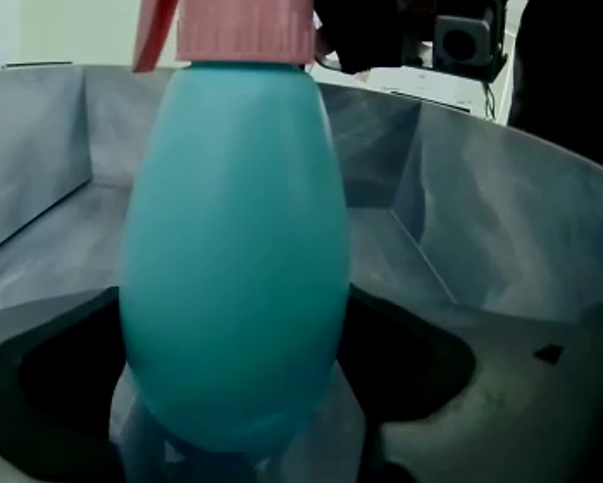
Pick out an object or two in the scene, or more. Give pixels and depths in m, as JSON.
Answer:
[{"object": "spray bottle", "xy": [240, 257], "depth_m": 0.054}, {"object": "pink collar", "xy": [243, 21], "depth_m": 0.040}]

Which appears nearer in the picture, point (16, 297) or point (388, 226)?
point (16, 297)

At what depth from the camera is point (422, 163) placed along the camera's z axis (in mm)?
246

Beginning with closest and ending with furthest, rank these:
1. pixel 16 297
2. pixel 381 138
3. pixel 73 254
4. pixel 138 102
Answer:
pixel 16 297 → pixel 73 254 → pixel 138 102 → pixel 381 138

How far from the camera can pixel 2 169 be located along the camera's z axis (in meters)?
0.107

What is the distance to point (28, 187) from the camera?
0.452 ft

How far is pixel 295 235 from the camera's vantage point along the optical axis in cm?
5.8

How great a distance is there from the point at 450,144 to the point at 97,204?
330 millimetres

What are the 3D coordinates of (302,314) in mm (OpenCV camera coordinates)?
(0, 18, 66)

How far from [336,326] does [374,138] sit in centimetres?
22.0

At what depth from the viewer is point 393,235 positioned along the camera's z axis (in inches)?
10.41

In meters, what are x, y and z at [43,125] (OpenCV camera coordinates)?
(-0.215, -0.085, 0.134)

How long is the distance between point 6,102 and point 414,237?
36.9 cm

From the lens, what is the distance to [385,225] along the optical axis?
0.275 m

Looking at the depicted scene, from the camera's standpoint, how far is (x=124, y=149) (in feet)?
0.711

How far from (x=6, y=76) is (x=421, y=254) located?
1.220 feet

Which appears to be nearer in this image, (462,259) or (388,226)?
(462,259)

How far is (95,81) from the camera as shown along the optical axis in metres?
0.169
